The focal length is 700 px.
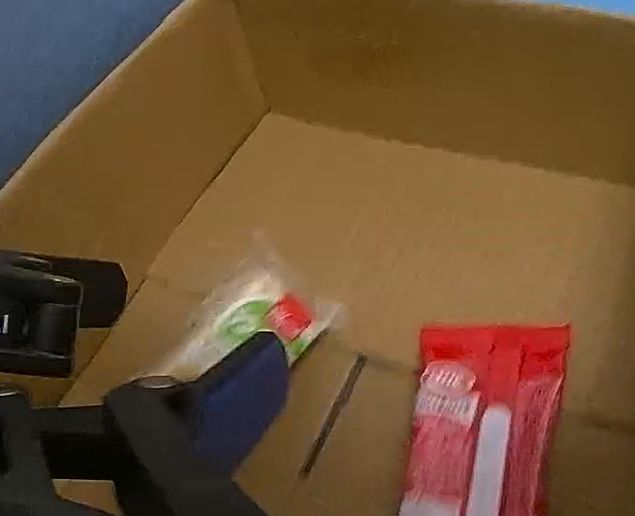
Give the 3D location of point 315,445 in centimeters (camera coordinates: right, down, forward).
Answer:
(-0.3, 7.8, 29.1)

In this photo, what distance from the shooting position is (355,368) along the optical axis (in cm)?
30.8

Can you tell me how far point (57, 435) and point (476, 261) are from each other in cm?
26.1

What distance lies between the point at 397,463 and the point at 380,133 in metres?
0.192

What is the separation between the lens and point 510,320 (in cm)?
30.2

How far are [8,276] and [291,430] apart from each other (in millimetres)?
176

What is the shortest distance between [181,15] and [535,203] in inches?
8.04

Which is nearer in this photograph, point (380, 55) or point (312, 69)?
point (380, 55)

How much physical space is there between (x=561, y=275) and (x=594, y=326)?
3.2 centimetres

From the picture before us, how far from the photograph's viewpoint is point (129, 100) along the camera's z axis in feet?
1.098

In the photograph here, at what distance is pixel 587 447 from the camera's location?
25.3 cm

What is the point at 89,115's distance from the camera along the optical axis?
0.317m

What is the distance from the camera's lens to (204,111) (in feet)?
1.258

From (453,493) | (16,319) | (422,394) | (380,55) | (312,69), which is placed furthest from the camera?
(312,69)

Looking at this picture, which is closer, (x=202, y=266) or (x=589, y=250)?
(x=589, y=250)

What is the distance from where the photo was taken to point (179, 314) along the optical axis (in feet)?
1.158

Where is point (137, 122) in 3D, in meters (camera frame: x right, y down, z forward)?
(-0.092, -0.065, 0.344)

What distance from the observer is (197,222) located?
0.387m

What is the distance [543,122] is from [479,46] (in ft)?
0.162

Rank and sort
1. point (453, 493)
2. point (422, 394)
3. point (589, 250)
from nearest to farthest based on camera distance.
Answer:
point (453, 493), point (422, 394), point (589, 250)

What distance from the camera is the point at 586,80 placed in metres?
0.294

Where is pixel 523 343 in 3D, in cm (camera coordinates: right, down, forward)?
(8.4, 3.6, 28.4)

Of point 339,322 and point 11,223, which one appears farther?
point 339,322
